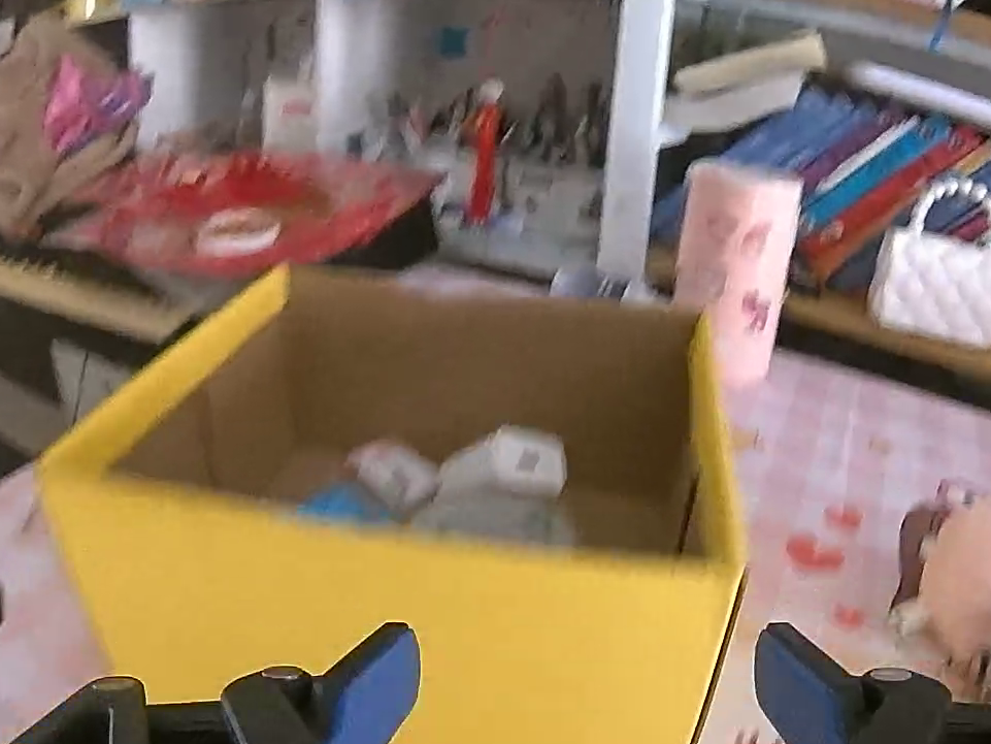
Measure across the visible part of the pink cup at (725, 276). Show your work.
Actual span ~ 8.5 cm
Opposite edges: (674, 269), (785, 286)
Apparent span = sqrt((785 - 674)**2 + (286 - 269)**2) = 112 px
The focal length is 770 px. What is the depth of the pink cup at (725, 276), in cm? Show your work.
Depth = focal length * actual span / apparent span = 770 * 8.5 / 112 = 58.4 cm
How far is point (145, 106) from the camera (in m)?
0.935
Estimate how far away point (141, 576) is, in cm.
23.4
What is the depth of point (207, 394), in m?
0.329
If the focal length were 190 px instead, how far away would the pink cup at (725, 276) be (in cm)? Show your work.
Depth = focal length * actual span / apparent span = 190 * 8.5 / 112 = 14.4 cm
